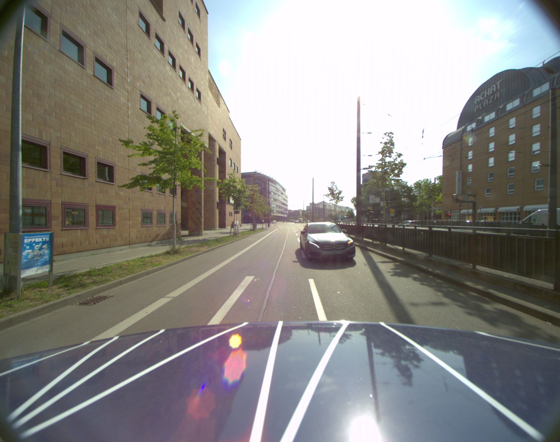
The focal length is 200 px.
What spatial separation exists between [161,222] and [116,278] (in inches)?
299

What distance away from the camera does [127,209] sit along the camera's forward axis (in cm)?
986

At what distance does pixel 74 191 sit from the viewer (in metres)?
7.50

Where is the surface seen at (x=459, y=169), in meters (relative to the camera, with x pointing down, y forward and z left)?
(-11.90, 43.66, -39.59)

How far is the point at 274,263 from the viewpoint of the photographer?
7823 millimetres

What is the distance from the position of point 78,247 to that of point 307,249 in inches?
353

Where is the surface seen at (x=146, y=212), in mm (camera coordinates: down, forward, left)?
(-603, 11086, 7601)

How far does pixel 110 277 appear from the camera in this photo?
5809 millimetres

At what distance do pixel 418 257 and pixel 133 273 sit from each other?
9.43m

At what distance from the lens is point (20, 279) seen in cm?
393

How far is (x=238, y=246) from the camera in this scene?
44.0 ft

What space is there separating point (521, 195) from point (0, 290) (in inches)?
2062

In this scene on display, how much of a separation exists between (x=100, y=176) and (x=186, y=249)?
5.32 metres

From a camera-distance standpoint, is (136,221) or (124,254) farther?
(136,221)

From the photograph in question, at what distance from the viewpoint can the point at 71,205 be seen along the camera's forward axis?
7.41 m

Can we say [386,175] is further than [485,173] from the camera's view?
No

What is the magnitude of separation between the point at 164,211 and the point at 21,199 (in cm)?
663

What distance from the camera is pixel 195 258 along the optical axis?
9.09 meters

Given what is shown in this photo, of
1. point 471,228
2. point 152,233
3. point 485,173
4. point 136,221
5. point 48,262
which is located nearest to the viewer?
point 48,262

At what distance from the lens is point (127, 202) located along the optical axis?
988cm

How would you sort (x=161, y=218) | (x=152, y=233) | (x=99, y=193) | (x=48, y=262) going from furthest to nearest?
(x=161, y=218)
(x=152, y=233)
(x=99, y=193)
(x=48, y=262)

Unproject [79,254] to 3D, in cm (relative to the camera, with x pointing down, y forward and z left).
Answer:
(121, 767, 788)

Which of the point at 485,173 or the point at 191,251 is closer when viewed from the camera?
the point at 191,251
